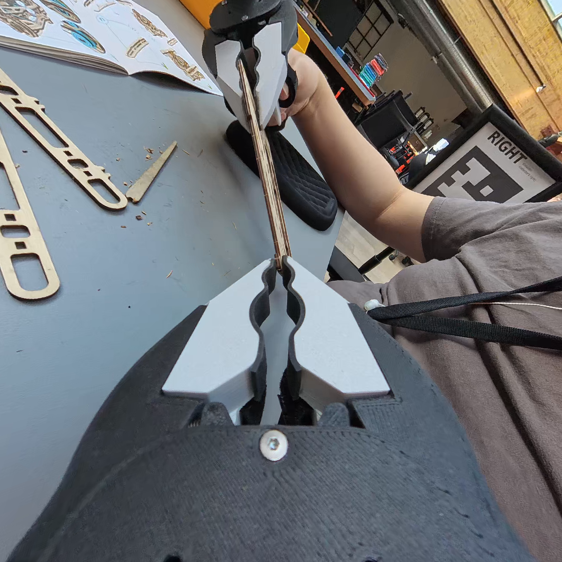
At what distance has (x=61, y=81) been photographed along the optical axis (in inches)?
6.93

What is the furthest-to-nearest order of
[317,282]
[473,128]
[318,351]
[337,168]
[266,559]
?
[473,128] > [337,168] > [317,282] > [318,351] > [266,559]

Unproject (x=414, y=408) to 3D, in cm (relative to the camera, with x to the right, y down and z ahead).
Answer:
(3.4, 3.3, 6.0)

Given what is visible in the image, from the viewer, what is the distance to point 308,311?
0.092 metres

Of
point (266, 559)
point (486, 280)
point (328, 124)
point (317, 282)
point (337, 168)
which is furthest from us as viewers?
point (337, 168)

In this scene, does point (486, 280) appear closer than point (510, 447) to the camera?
No

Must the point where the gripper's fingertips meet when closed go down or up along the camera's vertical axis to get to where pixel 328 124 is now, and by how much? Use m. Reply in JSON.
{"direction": "up", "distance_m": 0.209}

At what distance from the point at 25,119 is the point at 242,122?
0.139 m

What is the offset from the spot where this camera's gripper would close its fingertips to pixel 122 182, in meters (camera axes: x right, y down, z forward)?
(-0.111, -0.055, 0.013)

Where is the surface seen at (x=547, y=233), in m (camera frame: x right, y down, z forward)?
(0.288, -0.051, 0.255)

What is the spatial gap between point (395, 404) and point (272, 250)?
0.191m

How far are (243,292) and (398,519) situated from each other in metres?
0.081

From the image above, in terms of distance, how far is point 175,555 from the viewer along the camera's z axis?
3.7cm

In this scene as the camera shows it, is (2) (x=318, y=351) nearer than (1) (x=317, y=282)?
Yes

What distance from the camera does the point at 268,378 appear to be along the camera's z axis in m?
0.164

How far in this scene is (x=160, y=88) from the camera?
0.252 meters

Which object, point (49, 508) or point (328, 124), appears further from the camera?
point (328, 124)

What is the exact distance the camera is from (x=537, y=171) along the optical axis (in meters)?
0.526

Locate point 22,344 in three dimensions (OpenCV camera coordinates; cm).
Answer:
(-10.7, 2.7, 9.8)

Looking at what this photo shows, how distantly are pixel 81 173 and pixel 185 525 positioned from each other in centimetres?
18.6

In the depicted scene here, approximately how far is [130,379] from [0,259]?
9.5cm

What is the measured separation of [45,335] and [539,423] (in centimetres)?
29.3

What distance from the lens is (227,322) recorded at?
87 millimetres

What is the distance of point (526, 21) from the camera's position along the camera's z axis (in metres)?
4.503

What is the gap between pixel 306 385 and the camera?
0.230ft

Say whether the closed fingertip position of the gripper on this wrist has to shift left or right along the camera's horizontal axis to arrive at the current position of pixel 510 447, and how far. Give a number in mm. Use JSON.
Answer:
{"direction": "right", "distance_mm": 159}

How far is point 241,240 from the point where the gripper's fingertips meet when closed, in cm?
7.6
